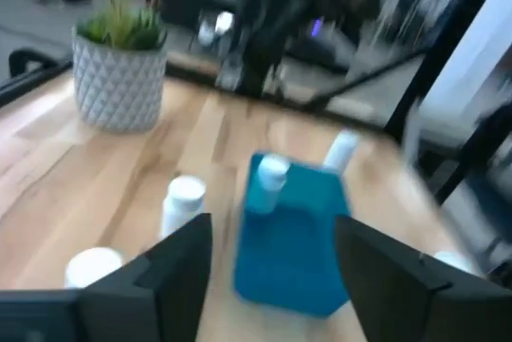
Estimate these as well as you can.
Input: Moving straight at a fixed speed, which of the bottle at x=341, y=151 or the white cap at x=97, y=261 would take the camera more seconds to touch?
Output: The bottle
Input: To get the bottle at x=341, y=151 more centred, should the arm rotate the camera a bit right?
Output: Yes
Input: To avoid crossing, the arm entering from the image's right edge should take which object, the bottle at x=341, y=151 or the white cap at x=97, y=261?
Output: The bottle
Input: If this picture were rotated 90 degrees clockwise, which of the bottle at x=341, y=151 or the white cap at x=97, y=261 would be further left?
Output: The white cap
